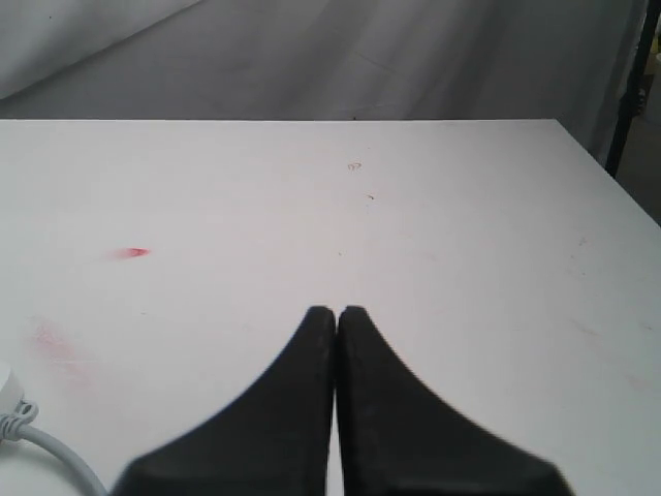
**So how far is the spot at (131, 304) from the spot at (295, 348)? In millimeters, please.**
323 mm

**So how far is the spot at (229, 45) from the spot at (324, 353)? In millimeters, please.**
866 mm

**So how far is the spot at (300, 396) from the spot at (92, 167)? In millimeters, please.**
550 mm

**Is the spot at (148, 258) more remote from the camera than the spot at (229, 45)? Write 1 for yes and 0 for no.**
0

